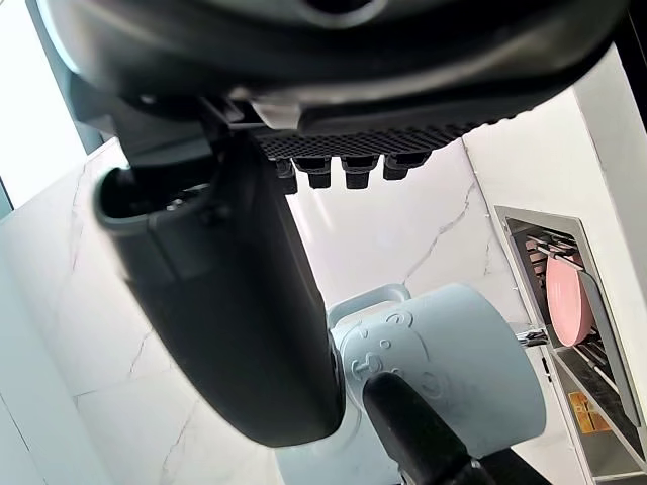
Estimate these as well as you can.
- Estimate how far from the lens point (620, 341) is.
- About 34.9 centimeters
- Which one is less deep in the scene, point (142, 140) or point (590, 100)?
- Point (142, 140)
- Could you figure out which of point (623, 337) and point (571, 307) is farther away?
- Point (571, 307)
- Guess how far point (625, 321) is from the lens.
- About 32.4 centimeters
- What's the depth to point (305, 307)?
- About 6.9 centimeters
